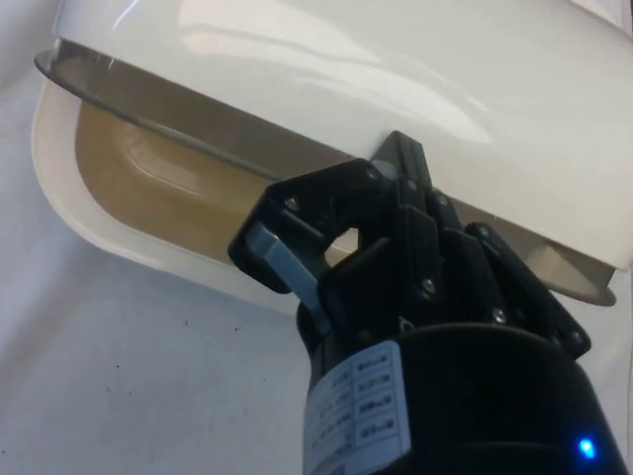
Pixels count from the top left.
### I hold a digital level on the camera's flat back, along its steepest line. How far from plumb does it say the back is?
72°.

